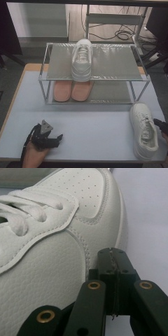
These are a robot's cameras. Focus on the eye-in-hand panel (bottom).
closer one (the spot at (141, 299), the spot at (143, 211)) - The spot at (141, 299).
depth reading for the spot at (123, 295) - 2.9 inches.
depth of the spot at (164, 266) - 5.2 inches.
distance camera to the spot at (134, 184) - 7.9 inches.
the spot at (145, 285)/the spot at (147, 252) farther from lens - The spot at (147, 252).
